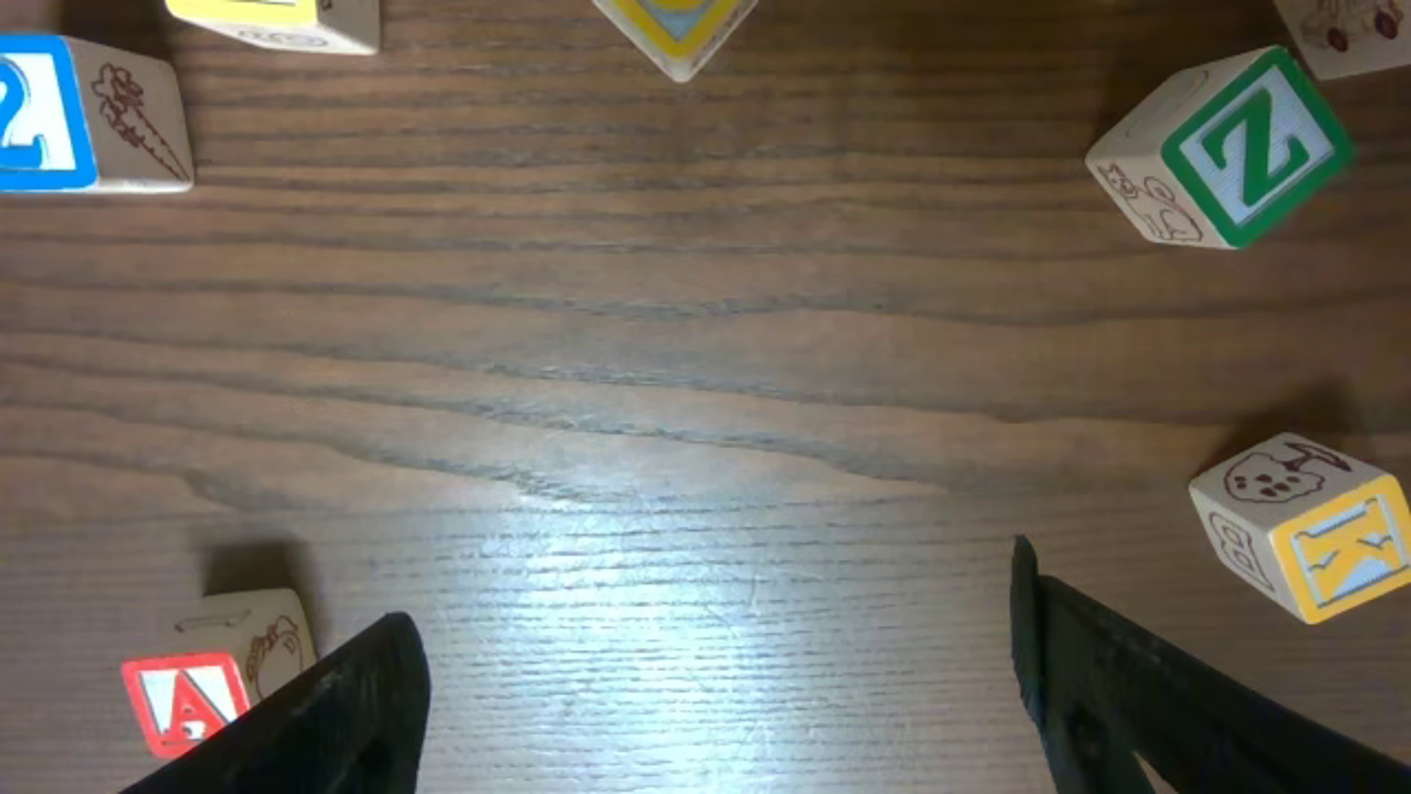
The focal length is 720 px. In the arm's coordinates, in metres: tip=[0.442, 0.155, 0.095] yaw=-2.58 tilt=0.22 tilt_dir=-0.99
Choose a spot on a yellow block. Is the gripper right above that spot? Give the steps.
Yellow block: at (1339, 548)
Spot straight below the gripper: (701, 443)
Gap right in the image ≈ 0.151 m
Gap up in the image ≈ -0.016 m
Image right, in the arm's axes = (cos(yaw), sin(yaw)) = (cos(-2.58), sin(-2.58)) = (-0.846, -0.533)
Image up, in the arm's axes = (-sin(yaw), cos(yaw)) = (0.533, -0.846)
Move = gap right · image right + gap up · image up = 0.151 · (-0.846, -0.533) + (-0.016) · (0.533, -0.846) = (-0.136, -0.067) m
Goal = tip + move = (0.442, 0.155) + (-0.136, -0.067) = (0.306, 0.088) m
Length of the move = √((-0.136)² + (-0.067)²) = 0.152 m
Lined up (within 0.02 m)? 0.152 ≥ 0.02, so no
